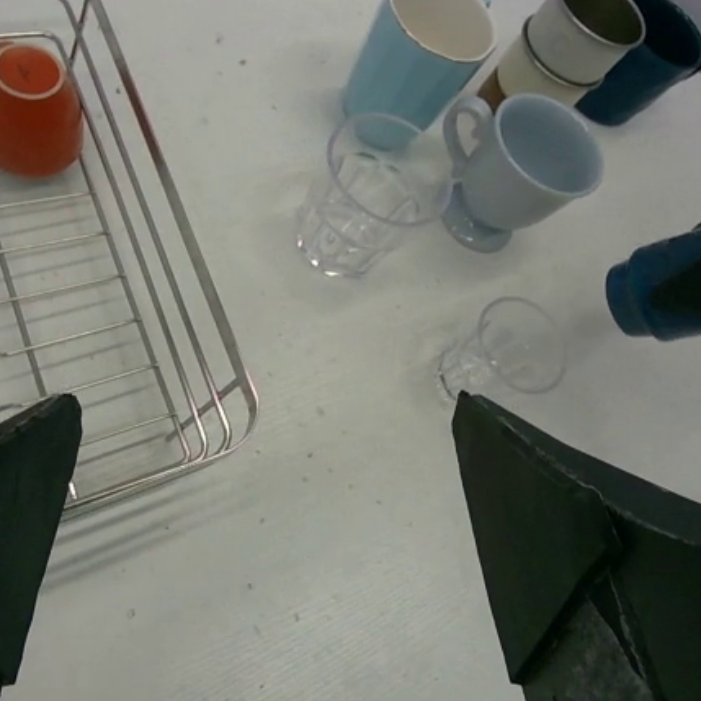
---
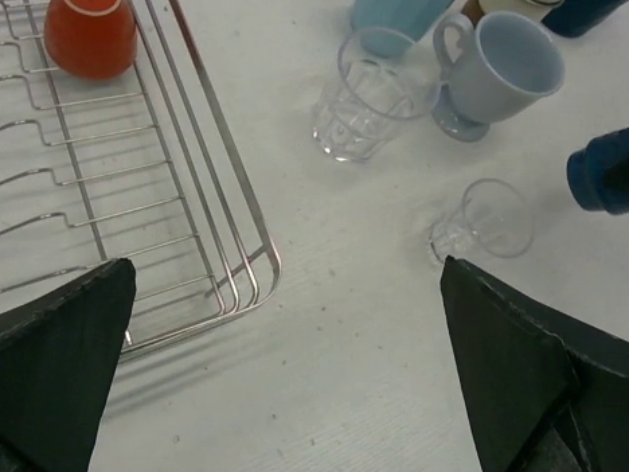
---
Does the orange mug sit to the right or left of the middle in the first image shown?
left
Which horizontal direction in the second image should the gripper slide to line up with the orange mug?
left
